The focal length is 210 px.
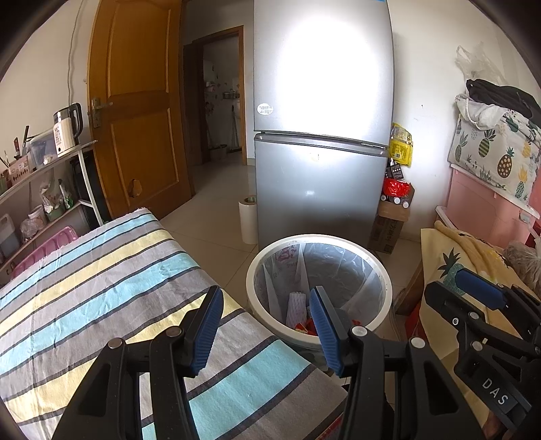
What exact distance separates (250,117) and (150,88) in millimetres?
1477

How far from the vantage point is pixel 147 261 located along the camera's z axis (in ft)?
0.961

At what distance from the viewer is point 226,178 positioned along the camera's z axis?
2185mm

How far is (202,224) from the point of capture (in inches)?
54.14

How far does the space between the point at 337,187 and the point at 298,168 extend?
0.490 feet

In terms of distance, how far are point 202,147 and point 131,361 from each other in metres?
3.141

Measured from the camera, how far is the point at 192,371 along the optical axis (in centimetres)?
6.0

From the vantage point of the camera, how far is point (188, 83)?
2094 millimetres

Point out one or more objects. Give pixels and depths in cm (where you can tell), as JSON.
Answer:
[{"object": "striped tablecloth", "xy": [101, 278], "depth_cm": 25.6}, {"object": "silver fridge", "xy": [321, 135], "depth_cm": 61.5}, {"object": "trash bin", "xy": [260, 261], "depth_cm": 36.2}, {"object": "kettle", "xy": [68, 130]}, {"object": "wooden door", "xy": [135, 102], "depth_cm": 91.4}, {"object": "cardboard box", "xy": [389, 230], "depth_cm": 100.2}]

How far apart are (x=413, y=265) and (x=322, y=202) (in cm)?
74.9

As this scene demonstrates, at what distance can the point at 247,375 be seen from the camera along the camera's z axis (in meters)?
0.161

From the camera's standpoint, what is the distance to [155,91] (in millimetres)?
1021

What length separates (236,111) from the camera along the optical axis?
3321 millimetres

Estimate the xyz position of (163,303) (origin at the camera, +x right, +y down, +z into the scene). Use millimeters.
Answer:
(-131, 84, 228)

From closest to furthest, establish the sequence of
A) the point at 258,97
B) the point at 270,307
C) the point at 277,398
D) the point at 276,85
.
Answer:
the point at 277,398, the point at 270,307, the point at 276,85, the point at 258,97

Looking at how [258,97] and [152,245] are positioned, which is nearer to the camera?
[152,245]

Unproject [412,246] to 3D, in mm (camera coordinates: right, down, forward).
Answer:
(946, 61, 1130)
